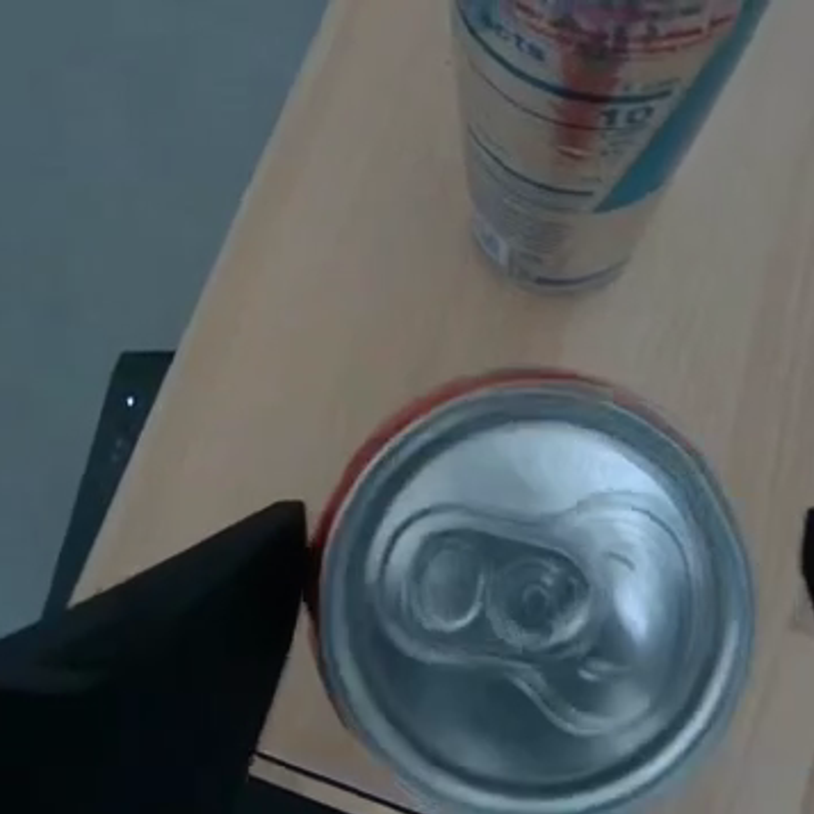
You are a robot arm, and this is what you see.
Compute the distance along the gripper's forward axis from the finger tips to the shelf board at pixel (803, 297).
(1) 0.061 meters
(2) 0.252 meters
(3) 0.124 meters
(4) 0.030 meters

3

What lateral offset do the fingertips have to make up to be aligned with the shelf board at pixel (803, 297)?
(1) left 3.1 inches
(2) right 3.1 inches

2

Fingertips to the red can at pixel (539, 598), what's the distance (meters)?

0.011 meters

